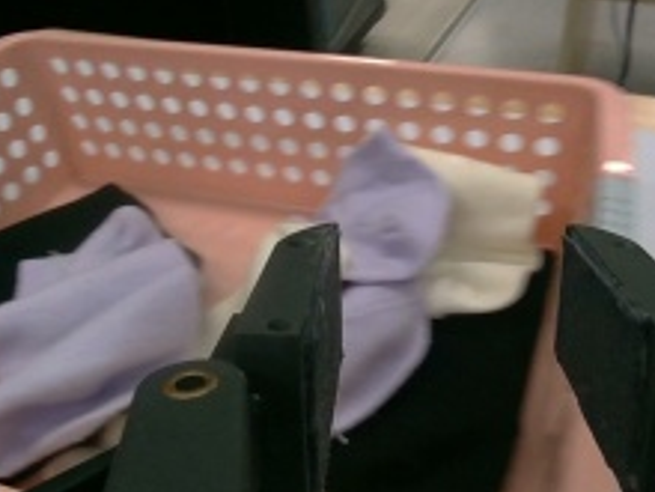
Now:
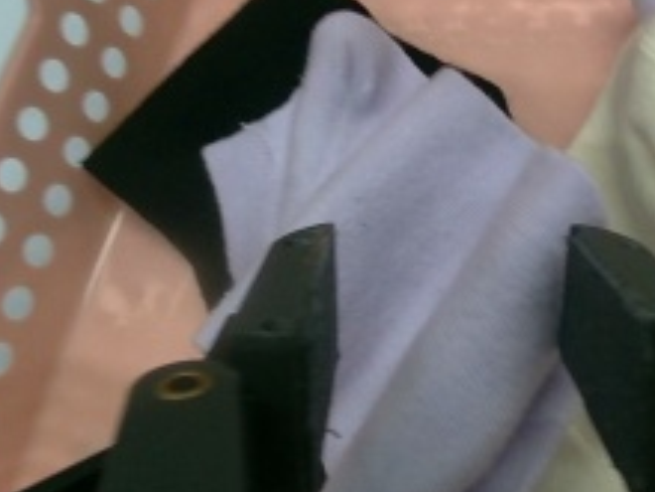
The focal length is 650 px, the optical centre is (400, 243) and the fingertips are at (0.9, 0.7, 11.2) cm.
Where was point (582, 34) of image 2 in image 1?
[254, 245]
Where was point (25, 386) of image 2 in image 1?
out of view
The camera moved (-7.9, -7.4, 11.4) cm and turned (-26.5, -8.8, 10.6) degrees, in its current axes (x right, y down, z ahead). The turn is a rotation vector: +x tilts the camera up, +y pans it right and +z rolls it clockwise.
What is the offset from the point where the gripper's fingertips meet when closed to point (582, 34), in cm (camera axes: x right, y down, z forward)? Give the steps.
Match in image 1: (254, 245)
Lens distortion: small
Without the rotation = (254, 245) rotated by (26.5, 8.8, -10.6) degrees = (321, -52)
Shift in x = 321 − 582 = -261 px
Pixels from centre = 321 − 400 = -79 px
Depth = (focal length × move right − pixels from centre × move ahead) ÷ shift = (650 × (-7.9) − (-79) × 11.4) ÷ (-261) = (-5135 − (-900.6)) ÷ (-261) = -4234.4 ÷ (-261) = 16.2 cm
Right of the camera = (x − centre x) × depth ÷ focal length = (582 − 400) × 16.2 ÷ 650 = 4.5 cm
Down from the camera = (y − centre y) × depth ÷ focal length = (34 − 243) × 16.2 ÷ 650 = -5.2 cm
From the fingertips = (right, down, depth) − fingertips = (4.5, -5.2, 16.2) − (0.9, 0.7, 11.2) = (3.6, -5.9, 5.0) cm
Would closing now pinch that exact spot? no
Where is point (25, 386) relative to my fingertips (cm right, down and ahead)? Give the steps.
Match in image 1: out of view, so can't triangulate
Estimated depth ≈ 17.1 cm
Right of the camera = (x − centre x) × depth ÷ focal length = (25 − 400) × 17.1 ÷ 650 = -9.9 cm
Down from the camera = (y − centre y) × depth ÷ focal length = (386 − 243) × 17.1 ÷ 650 = 3.8 cm
From the fingertips = (right, down, depth) − fingertips = (-9.9, 3.8, 17.1) − (0.9, 0.7, 11.2) = (-10.8, 3.1, 5.9) cm
Would closing now pinch that exact spot? no
